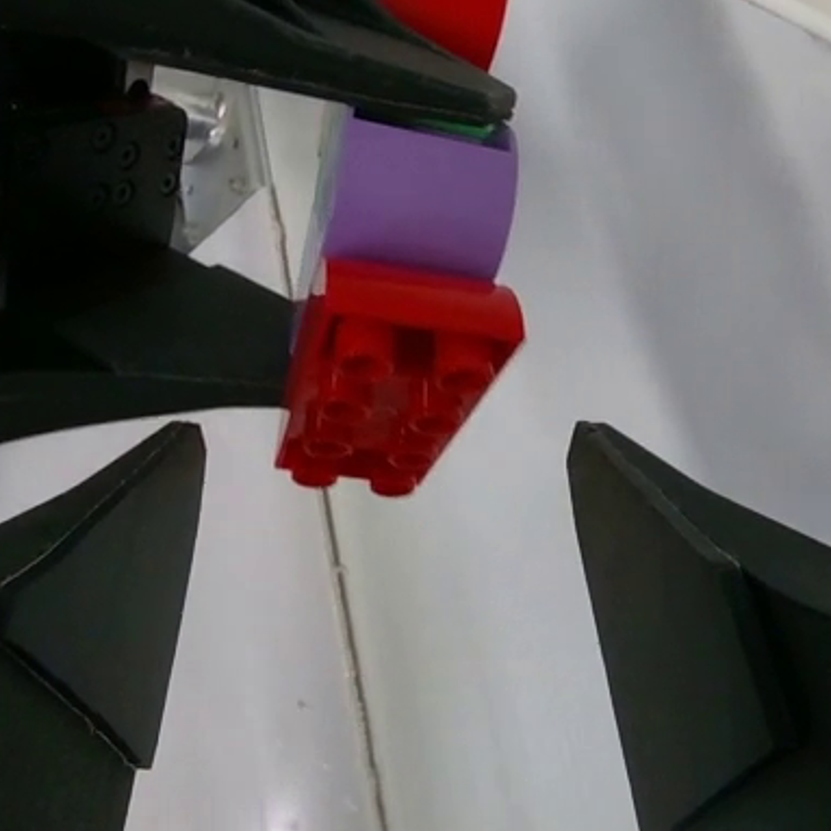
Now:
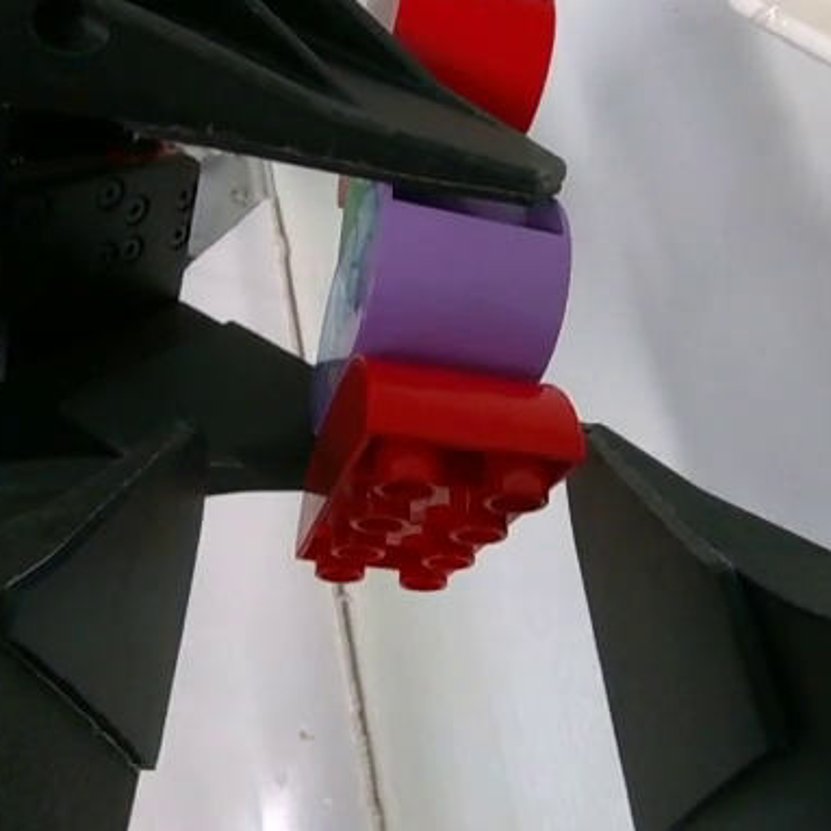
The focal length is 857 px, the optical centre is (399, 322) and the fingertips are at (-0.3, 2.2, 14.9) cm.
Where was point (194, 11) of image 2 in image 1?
out of view
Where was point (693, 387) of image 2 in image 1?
[671, 352]
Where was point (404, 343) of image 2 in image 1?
[367, 247]
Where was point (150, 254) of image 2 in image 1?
[141, 200]
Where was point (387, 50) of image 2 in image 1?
out of view
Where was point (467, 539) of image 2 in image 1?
[425, 427]
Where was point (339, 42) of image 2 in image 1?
out of view
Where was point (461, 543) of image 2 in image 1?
[420, 433]
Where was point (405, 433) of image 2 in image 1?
[361, 313]
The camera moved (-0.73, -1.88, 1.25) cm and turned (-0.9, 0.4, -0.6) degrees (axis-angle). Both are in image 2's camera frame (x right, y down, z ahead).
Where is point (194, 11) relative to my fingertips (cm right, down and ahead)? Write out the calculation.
In image 1: out of view, so can't triangulate
Depth ≈ 14.5 cm
Right of the camera = (x - centre x) × depth / focal length = (194 - 399) × 14.5 / 857 = -3.5 cm
Down from the camera = (y - centre y) × depth / focal length = (11 - 322) × 14.5 / 857 = -5.3 cm
Offset = (right, down, depth) - fingertips = (-3.5, -5.3, 14.5) - (-0.3, 2.2, 14.9) = (-3.2, -7.5, -0.4) cm
Is that point where the fingertips would close? no
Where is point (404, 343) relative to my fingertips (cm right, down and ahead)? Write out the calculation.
In image 1: (367, 247)
Lens distortion: small
Corrected for the turn = (367, 247) rotated by (0.9, -0.4, 0.6) degrees = (362, 233)
Parallax in y = 233 - 343 = -110 px
Pixels from centre = 233 - 322 = -89 px
Depth = (focal length × move down - pixels from centre × move ahead) / parallax = (857 × (-1.88) - (-89) × 1.25) / (-110) = (-1611.16 - (-111.25)) / (-110) = -1499.91 / (-110) = 13.6 cm
Right of the camera = (x - centre x) × depth / focal length = (404 - 399) × 13.6 / 857 = 0.1 cm
Down from the camera = (y - centre y) × depth / focal length = (343 - 322) × 13.6 / 857 = 0.3 cm
Offset = (right, down, depth) - fingertips = (0.1, 0.3, 13.6) - (-0.3, 2.2, 14.9) = (0.4, -1.9, -1.3) cm
Is that point where the fingertips would close? no
